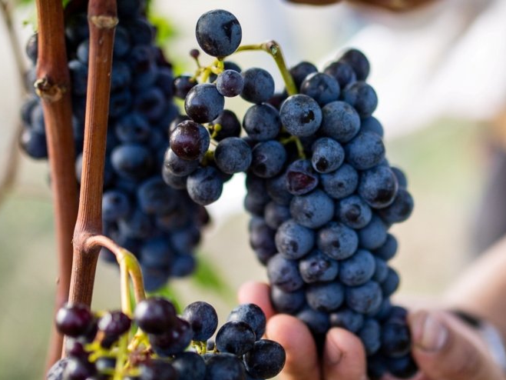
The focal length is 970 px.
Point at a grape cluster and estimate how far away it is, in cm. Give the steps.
Pixel: (303, 188)
Edge pixels: (206, 13), (409, 375)
Apparent size = √((409 - 206)² + (375 - 13)²) = 415 px
Physical size ≈ 18.2 cm
Distance from the camera = focal length · physical size / apparent size = 970 · 18.2 / 415 = 42.5 cm
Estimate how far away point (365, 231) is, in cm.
44.6
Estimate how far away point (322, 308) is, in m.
0.46
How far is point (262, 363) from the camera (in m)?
0.39
